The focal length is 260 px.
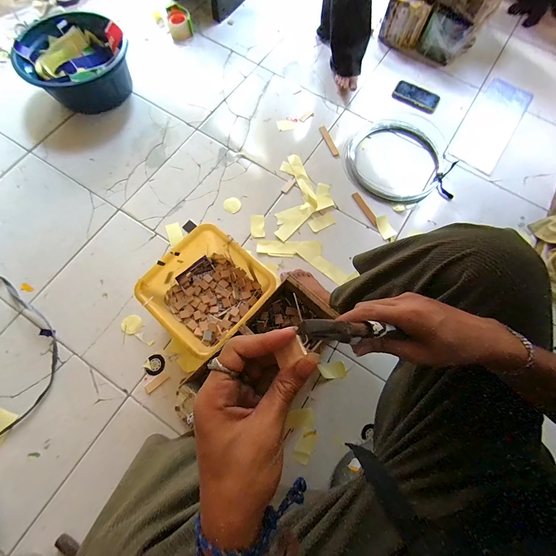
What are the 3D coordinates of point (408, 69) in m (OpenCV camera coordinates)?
(0.510, -0.817, 1.038)

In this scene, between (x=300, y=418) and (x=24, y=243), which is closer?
(x=300, y=418)

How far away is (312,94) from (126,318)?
1009 millimetres

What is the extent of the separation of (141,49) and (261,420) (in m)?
1.38

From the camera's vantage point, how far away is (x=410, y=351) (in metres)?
0.26

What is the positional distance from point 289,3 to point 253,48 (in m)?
0.26

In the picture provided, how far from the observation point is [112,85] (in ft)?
2.96

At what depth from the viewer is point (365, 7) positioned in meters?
0.82

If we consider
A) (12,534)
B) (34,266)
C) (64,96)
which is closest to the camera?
(12,534)

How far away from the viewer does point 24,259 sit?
77.7 centimetres

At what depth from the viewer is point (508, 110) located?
98.3cm

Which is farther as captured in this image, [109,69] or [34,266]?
[109,69]

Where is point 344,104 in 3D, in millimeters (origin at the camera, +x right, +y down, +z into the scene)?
(248, -648, 991)

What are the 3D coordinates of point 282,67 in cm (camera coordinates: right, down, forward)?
(1.5, -80.5, 101.3)

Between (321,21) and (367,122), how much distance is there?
453mm

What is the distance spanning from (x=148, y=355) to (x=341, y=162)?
0.87 meters

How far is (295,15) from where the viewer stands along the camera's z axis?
3.490 ft

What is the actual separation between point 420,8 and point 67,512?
5.923ft

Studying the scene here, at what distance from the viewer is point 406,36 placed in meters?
1.00

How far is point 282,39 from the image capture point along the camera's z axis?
1044 mm

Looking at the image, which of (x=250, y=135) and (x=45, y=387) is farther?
(x=250, y=135)

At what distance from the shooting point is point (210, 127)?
939mm

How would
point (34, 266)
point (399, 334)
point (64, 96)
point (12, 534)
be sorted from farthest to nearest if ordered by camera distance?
point (64, 96)
point (34, 266)
point (12, 534)
point (399, 334)
